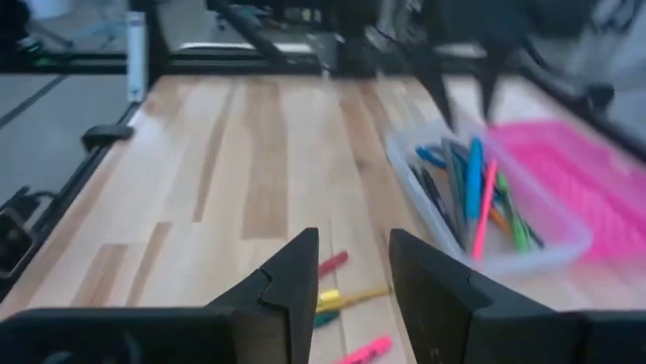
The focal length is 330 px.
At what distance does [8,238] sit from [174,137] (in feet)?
0.730

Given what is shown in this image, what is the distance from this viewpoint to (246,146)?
446 mm

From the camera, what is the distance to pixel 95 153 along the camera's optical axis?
0.420m

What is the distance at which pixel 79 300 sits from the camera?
267mm

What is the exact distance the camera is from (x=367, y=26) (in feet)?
1.973

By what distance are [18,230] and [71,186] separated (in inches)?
3.91

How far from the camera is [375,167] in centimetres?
42.3

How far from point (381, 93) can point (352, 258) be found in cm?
36.9

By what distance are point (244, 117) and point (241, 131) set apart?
0.041 metres

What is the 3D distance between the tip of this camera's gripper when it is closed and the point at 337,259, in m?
0.203

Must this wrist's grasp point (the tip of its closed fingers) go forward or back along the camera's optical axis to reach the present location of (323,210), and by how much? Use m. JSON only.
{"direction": "forward", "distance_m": 0.249}

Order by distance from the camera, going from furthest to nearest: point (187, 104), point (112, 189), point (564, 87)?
point (564, 87)
point (187, 104)
point (112, 189)

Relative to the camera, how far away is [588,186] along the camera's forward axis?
40.6cm

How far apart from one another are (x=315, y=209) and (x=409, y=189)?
110 millimetres

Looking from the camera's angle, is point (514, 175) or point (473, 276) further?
point (514, 175)

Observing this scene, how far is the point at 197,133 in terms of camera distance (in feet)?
1.520

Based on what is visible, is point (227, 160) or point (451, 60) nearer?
point (227, 160)

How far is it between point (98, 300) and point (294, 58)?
0.521 meters

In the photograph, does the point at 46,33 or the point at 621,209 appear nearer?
the point at 621,209

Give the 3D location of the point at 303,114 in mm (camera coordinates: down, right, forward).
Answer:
(-111, -33, 519)

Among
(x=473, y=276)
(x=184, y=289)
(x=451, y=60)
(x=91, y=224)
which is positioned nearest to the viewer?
(x=473, y=276)

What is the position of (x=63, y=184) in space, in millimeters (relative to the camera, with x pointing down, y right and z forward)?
(-1, -298, 370)

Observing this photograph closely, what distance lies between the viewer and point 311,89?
58.8 centimetres

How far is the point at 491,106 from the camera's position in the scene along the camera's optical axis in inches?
12.75

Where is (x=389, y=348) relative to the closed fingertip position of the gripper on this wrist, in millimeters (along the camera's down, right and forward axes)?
(106, 39, 139)

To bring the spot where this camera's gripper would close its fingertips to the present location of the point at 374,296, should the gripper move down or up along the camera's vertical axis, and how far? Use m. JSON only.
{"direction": "down", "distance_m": 0.078}

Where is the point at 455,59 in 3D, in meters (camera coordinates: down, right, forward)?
(-0.266, 0.279, 0.690)
